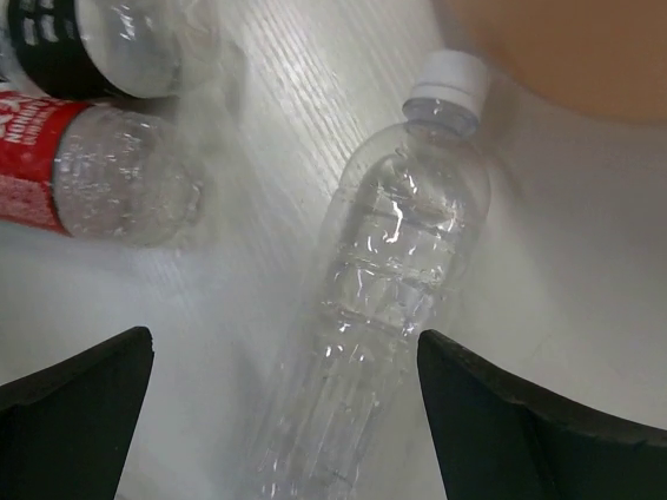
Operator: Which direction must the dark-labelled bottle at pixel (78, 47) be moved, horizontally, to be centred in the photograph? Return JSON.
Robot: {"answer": "right"}
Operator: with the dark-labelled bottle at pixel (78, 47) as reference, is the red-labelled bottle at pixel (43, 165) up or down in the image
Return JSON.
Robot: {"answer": "down"}
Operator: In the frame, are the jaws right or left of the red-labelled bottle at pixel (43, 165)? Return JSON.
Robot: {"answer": "right"}
